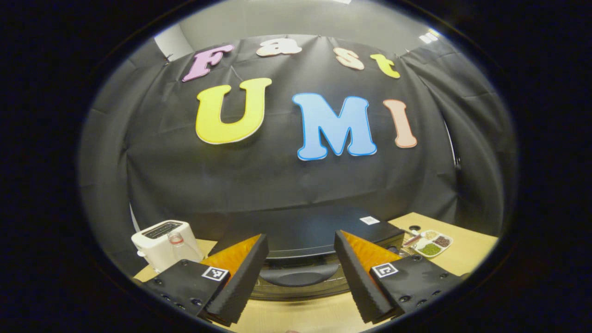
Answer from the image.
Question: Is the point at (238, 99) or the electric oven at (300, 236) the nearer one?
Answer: The electric oven at (300, 236)

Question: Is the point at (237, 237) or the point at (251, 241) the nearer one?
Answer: The point at (251, 241)

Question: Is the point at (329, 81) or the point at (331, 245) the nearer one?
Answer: The point at (331, 245)

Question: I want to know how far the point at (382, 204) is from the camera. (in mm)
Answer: 571 millimeters

